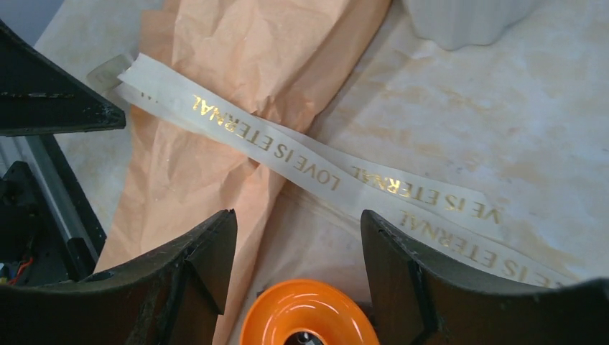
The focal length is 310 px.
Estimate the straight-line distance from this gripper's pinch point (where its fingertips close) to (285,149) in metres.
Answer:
0.071

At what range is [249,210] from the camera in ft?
0.678

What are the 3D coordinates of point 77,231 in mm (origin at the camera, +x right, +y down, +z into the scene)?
(-257, 65, 347)

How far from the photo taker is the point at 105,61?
37.0 cm

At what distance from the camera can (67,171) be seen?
14.54 inches

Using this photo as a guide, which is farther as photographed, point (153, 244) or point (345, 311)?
point (153, 244)

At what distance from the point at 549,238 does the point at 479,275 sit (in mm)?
137

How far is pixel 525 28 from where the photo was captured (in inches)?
7.77

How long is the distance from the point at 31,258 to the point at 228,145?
30.2 centimetres

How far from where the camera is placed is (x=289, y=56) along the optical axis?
19.2 cm

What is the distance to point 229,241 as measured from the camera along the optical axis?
0.134 m

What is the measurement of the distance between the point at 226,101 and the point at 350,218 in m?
0.116

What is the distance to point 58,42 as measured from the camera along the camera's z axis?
1.378 ft

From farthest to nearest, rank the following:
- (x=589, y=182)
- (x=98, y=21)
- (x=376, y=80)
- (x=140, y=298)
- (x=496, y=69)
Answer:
(x=98, y=21), (x=376, y=80), (x=496, y=69), (x=589, y=182), (x=140, y=298)

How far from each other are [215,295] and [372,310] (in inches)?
4.86

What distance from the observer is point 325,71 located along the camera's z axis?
0.697 ft

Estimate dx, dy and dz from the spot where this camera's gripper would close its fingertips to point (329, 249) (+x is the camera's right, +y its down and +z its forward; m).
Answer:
(0.021, 0.033, 0.073)

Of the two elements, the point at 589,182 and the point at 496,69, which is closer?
the point at 589,182

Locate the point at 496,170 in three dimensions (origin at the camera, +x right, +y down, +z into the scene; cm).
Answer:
(11.8, -0.2, 19.0)

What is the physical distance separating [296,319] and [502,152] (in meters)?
0.165

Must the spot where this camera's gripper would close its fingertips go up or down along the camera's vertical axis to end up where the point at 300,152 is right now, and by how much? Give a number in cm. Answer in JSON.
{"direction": "up", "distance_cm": 3.6}

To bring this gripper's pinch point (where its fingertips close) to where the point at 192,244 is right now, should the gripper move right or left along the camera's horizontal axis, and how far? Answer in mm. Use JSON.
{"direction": "left", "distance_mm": 32}

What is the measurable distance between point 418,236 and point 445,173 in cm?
4.5

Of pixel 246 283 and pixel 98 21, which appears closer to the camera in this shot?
pixel 246 283

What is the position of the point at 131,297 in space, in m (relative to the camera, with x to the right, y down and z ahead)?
(-0.033, 0.024, 0.059)

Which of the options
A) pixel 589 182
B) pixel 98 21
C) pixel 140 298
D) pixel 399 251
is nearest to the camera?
pixel 140 298

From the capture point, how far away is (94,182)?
0.339 meters
